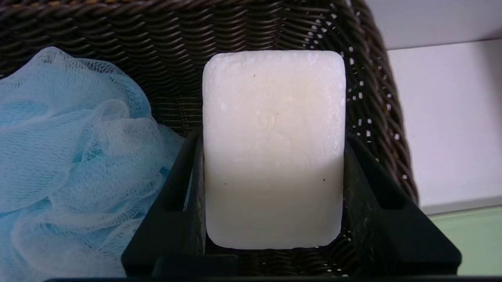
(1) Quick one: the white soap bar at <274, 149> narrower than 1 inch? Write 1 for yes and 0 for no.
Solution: 0
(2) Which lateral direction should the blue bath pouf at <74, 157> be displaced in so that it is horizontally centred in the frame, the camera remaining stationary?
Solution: right
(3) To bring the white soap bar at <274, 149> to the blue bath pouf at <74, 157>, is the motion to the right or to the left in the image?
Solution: left
